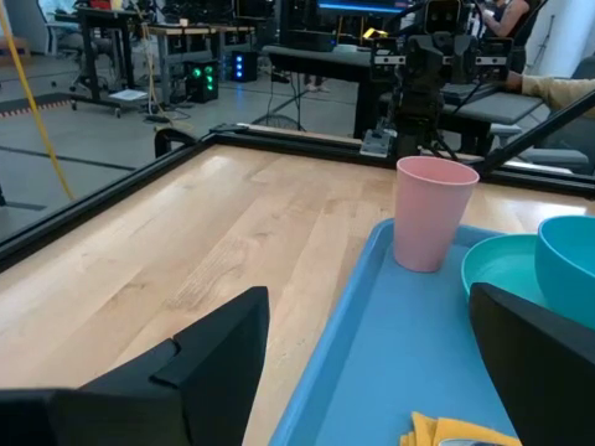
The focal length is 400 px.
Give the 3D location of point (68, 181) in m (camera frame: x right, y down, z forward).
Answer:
(-1.277, -0.233, 2.347)

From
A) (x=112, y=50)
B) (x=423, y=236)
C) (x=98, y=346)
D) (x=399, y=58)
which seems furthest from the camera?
(x=112, y=50)

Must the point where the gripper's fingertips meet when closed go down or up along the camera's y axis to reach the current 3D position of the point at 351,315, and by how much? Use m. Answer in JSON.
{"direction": "down", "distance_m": 0.058}

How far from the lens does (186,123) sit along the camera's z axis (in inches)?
129.55

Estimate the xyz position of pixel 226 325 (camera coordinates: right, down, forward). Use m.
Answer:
(-0.014, 0.020, 0.081)

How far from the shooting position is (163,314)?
35.1 centimetres

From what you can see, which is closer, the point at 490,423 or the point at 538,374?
the point at 538,374

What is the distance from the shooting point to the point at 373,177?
2.230 ft

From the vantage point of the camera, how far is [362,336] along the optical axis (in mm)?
332

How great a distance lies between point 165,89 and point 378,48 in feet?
11.527

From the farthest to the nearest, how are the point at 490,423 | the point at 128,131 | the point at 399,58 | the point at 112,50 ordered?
the point at 112,50 > the point at 128,131 > the point at 399,58 > the point at 490,423

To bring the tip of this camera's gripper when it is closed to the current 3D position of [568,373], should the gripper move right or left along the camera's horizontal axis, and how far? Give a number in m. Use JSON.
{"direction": "right", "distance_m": 0.028}

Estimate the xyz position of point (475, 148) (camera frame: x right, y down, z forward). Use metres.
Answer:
(0.466, -0.196, 1.016)

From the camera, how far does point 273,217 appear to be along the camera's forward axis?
20.60 inches

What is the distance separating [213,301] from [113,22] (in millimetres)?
3965

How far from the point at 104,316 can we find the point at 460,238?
390mm

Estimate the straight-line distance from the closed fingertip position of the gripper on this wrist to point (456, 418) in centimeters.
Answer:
21.3

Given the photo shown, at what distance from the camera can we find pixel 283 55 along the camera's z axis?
123.1 cm

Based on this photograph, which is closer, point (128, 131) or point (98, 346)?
point (98, 346)

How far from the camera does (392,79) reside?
0.544 metres

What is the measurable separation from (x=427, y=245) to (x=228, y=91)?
4426 mm

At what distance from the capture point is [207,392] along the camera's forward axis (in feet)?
0.224

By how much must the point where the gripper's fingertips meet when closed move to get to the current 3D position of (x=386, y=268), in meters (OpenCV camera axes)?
(0.077, 0.029, 0.318)

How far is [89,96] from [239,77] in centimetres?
160.2

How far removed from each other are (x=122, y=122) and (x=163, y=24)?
0.983 meters

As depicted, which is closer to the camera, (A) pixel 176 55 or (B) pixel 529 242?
(B) pixel 529 242

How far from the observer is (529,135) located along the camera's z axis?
67.7 cm
